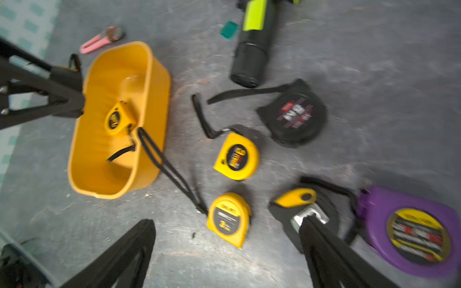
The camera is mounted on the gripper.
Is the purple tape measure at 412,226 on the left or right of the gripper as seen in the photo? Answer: Right for the purple tape measure at 412,226.
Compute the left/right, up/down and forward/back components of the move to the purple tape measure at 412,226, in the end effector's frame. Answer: The gripper should go 16.9 centimeters to the right, 4.4 centimeters down and 3.8 centimeters forward.
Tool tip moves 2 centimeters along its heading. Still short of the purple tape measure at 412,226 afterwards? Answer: yes
